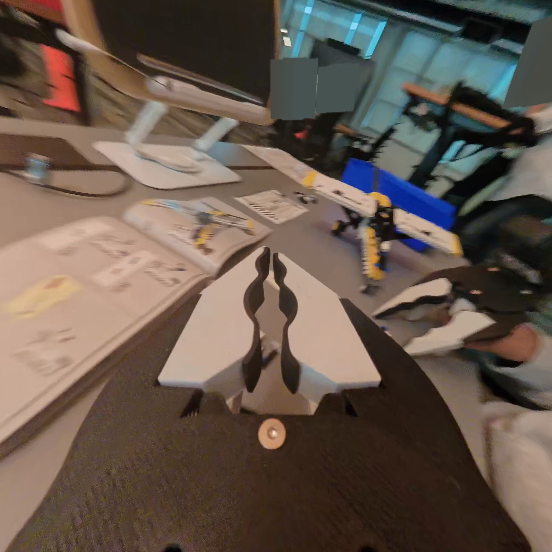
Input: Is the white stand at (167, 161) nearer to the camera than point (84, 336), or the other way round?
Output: point (84, 336)
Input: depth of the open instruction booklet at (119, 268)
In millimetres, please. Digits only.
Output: 204
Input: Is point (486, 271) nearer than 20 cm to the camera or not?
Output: no
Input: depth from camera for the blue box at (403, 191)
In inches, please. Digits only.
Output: 21.6
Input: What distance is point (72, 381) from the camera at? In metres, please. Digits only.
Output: 0.141
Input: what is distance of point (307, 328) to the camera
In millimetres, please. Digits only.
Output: 82
